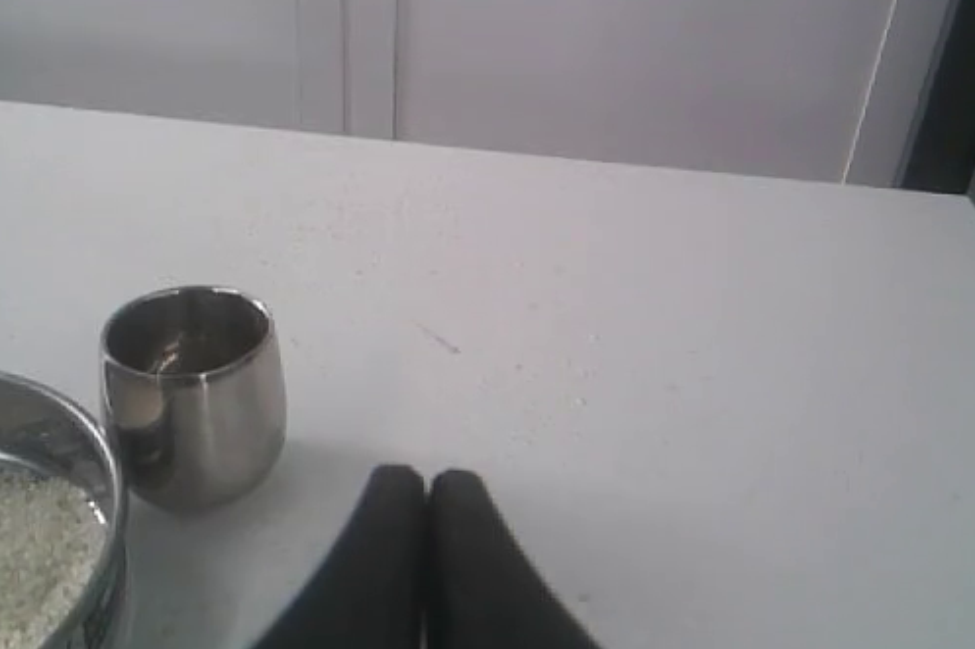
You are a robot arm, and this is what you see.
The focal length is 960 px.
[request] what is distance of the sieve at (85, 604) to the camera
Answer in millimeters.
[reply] approximately 311 millimeters
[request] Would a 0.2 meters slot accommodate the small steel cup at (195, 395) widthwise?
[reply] yes
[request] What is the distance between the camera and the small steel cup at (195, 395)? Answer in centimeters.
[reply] approximately 38.3 centimeters
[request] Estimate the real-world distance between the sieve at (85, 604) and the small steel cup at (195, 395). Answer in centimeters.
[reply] approximately 9.4 centimeters
